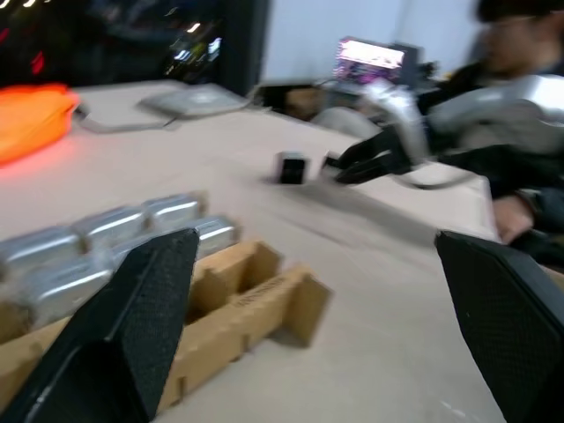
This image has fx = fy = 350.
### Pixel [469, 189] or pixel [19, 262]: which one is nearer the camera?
pixel [19, 262]

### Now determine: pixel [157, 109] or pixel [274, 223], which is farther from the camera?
pixel [157, 109]

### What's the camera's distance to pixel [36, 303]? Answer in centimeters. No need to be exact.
19

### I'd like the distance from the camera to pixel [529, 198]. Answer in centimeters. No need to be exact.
79

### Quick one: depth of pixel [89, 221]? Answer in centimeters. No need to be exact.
26

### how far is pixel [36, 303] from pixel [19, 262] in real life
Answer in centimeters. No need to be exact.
5

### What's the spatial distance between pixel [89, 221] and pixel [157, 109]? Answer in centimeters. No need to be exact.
47

